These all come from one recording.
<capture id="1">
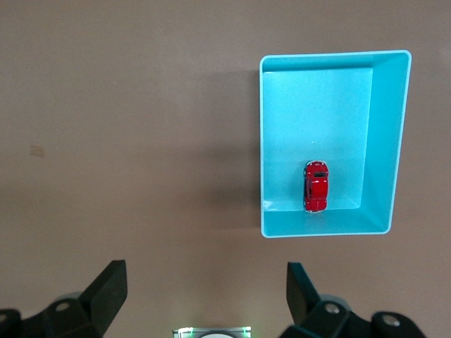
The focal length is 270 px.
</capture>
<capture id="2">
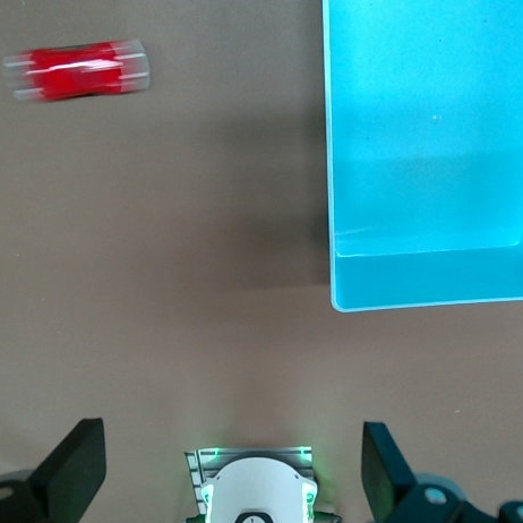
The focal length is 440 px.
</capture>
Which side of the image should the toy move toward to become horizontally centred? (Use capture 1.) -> left
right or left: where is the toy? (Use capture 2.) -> left
